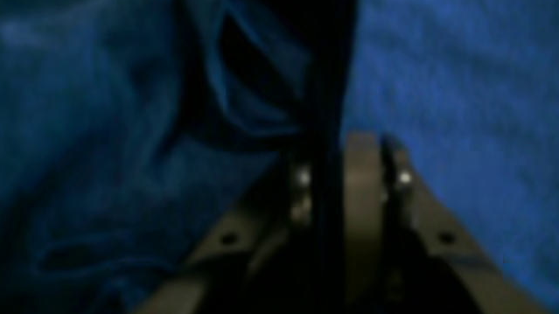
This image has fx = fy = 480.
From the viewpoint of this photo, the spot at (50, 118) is 12 cm away.
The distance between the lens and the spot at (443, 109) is 15 cm.
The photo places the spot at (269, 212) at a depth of 9 cm.
